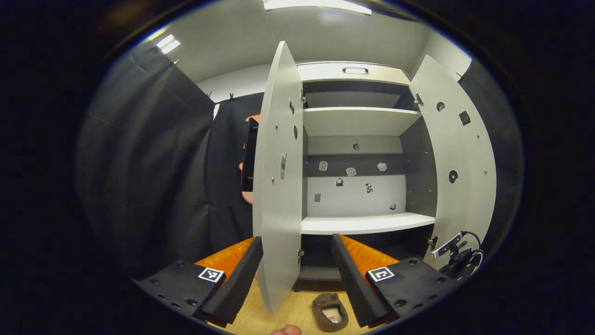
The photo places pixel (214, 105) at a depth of 111.3 centimeters.
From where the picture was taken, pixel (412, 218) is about 47.8 centimeters away.
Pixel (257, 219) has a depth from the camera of 19.3 centimeters.
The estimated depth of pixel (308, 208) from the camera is 75.8 centimeters.
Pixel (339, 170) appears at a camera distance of 75.3 centimeters.
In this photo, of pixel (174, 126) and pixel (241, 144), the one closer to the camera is pixel (174, 126).
